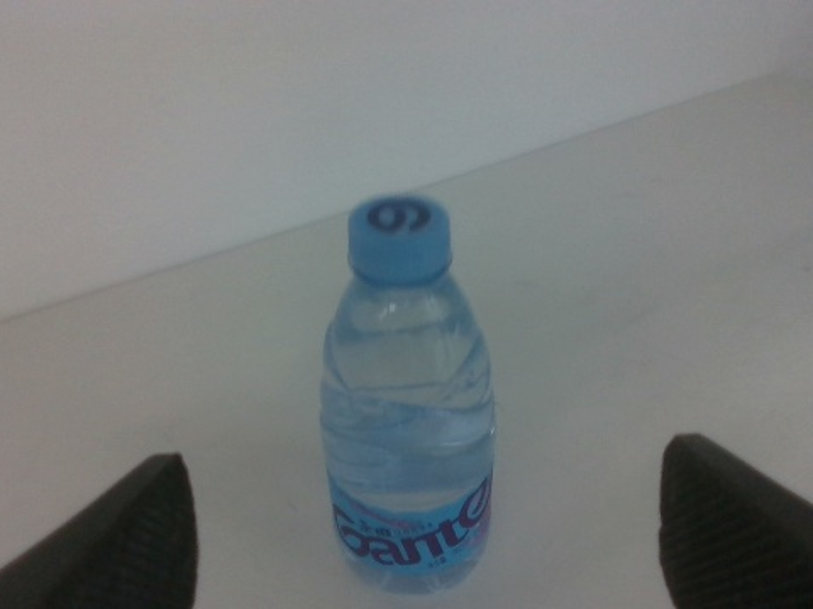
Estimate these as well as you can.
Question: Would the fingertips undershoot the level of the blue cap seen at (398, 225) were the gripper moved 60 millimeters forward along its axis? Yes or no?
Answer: yes

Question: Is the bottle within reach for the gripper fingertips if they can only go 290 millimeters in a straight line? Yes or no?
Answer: yes

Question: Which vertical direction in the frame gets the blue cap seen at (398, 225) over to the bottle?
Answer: down

